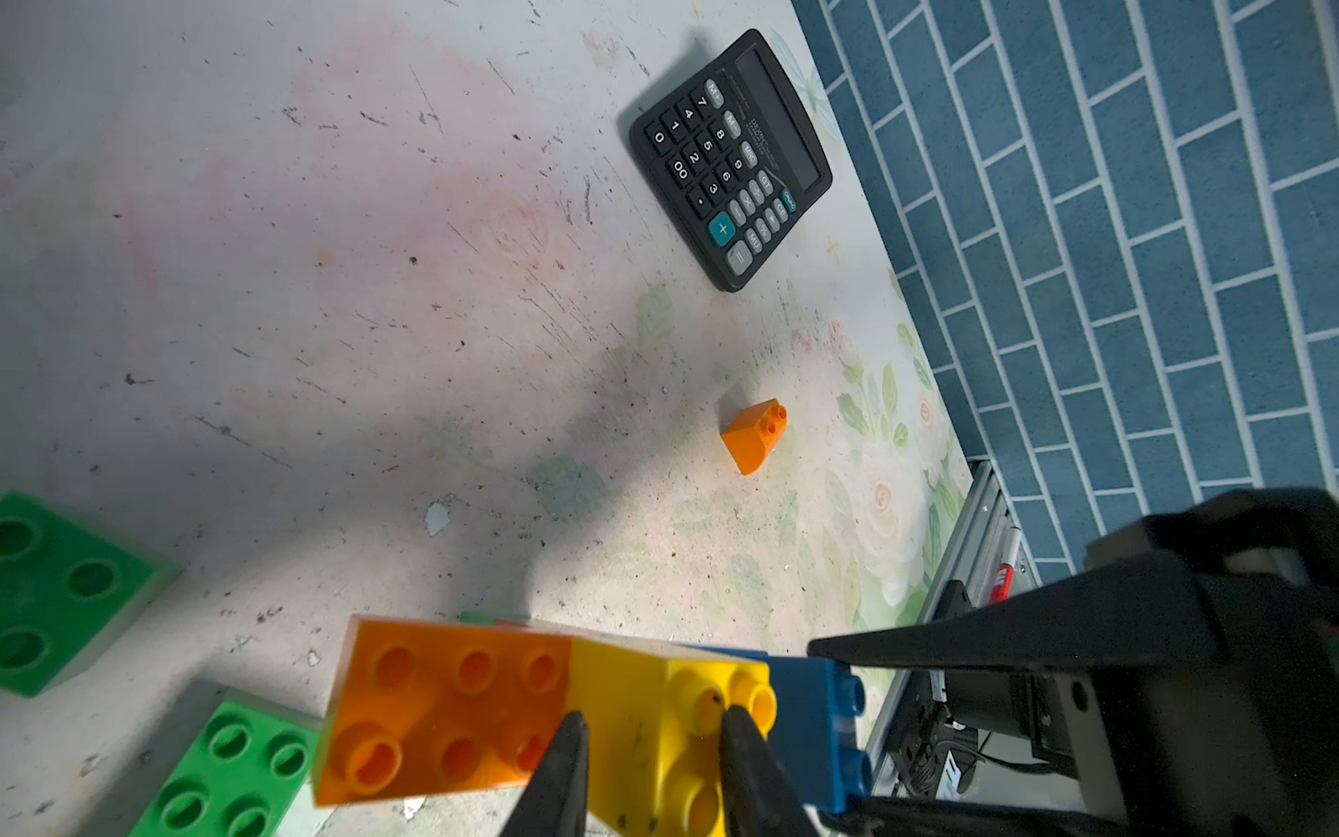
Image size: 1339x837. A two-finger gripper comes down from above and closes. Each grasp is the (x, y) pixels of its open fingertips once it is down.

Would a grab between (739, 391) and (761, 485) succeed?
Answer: Yes

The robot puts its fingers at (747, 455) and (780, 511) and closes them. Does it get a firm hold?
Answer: No

